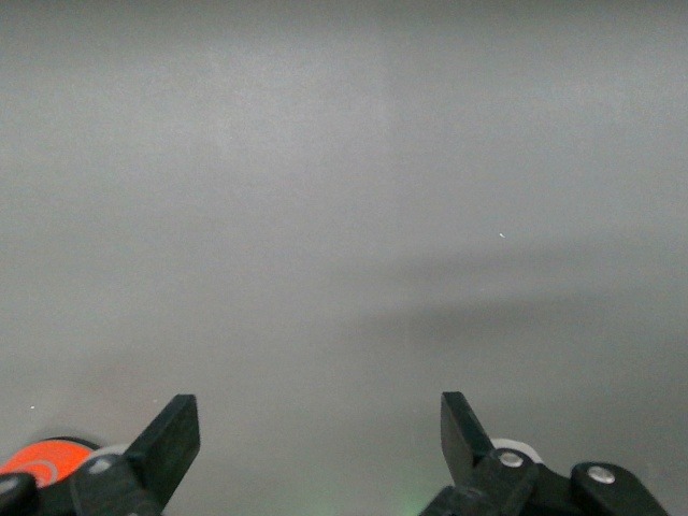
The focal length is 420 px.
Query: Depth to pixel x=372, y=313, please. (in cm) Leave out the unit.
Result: 57.8
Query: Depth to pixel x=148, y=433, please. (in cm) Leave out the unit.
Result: 12.3
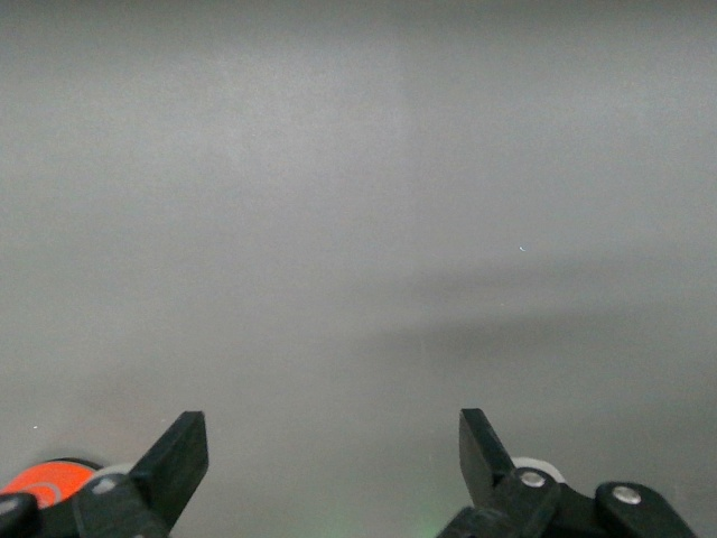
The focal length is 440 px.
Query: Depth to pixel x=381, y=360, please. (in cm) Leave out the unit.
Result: 59.0
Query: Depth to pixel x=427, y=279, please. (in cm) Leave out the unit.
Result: 56.8
